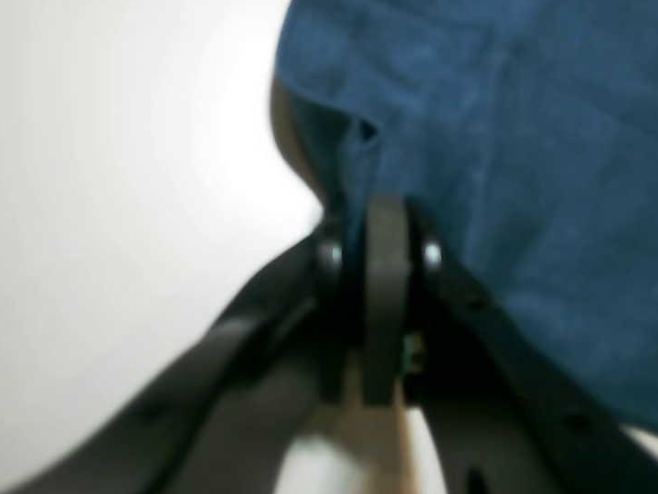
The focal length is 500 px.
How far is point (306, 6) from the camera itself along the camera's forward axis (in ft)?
0.470

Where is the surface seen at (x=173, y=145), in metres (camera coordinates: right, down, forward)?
(-0.040, -0.026, 0.134)

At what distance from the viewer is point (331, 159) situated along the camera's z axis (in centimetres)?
13.3

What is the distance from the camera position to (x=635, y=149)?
0.154 m

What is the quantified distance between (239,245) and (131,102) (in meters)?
0.047

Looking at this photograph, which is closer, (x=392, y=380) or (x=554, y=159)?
(x=392, y=380)

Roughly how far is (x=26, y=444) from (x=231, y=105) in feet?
0.315

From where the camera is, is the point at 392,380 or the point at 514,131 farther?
the point at 514,131

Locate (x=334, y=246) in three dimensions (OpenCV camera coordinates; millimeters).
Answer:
(1, 0, 100)

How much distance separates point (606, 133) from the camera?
15.4 cm

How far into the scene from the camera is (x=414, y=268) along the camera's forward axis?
100mm

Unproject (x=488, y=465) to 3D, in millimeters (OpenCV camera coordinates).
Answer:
(24, 33, 72)

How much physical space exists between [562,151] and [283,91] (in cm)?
8.7

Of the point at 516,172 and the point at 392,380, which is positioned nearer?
the point at 392,380

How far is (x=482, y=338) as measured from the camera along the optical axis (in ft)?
0.246

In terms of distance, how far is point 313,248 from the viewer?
0.102 meters

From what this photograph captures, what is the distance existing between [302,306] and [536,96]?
111 millimetres

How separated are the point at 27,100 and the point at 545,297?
0.483 ft

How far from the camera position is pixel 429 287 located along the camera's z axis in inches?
3.70

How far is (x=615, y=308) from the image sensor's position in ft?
0.462

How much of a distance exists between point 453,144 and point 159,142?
8.0 cm
